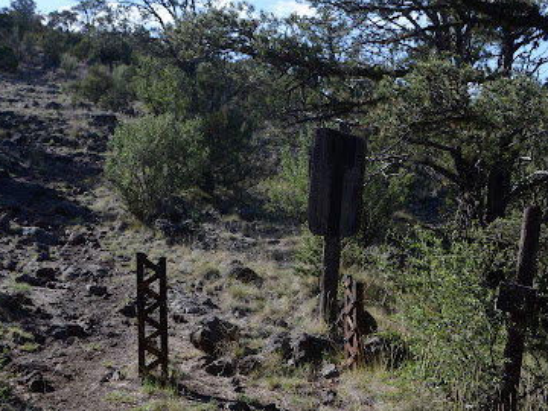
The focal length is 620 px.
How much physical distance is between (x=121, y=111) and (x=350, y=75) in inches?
1281

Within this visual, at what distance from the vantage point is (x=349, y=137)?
29.5 ft

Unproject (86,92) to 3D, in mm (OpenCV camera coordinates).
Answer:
(-12077, -7332, 40844)

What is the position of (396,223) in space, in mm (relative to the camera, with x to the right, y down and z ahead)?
(4186, 597, 20867)

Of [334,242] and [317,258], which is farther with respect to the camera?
[317,258]

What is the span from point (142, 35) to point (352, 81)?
78.4 ft

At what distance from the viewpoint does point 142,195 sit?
67.6 ft

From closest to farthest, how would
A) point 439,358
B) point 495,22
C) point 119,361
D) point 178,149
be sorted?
point 439,358 < point 495,22 < point 119,361 < point 178,149

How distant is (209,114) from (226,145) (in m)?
1.49

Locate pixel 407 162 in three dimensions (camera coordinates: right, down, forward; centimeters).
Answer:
(236, -77, 1080)

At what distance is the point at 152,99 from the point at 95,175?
4.60 metres

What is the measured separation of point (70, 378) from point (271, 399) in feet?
9.10

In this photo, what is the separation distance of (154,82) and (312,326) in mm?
21801

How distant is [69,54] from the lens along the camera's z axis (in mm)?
53590

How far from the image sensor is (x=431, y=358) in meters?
5.66

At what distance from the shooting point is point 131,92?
41706 millimetres

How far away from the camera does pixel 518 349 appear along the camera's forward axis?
16.4ft

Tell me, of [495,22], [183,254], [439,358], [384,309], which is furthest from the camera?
[183,254]

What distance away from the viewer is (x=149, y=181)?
2061 cm

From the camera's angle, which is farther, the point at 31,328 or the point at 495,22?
the point at 31,328

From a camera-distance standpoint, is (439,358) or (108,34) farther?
(108,34)

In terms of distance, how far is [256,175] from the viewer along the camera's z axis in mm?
27083

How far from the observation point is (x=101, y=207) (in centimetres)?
2258
